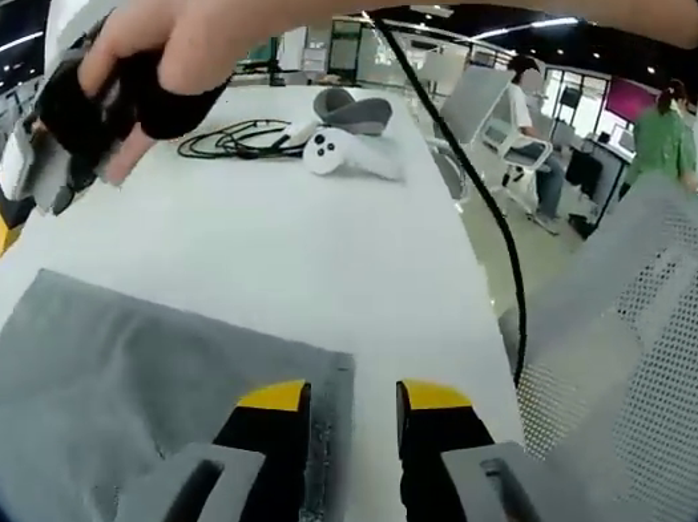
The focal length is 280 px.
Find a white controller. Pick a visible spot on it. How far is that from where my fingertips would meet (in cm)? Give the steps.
Where the fingertips would meet: at (360, 363), depth ≈ 12.4 cm
White controller: at (331, 149), depth ≈ 34.4 cm
Ahead = object depth - fingertip depth = 34.4 - 12.4 = 22.0 cm
Right of the fingertips ≈ -4.2 cm
Down from the fingertips ≈ -18.6 cm
Total distance = √(ahead² + right² + down²) = √(22.0² + (-4.2)² + (-18.6)²) = 29.1 cm
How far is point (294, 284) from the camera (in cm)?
19.9
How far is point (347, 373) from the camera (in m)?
0.150
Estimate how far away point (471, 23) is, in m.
4.207
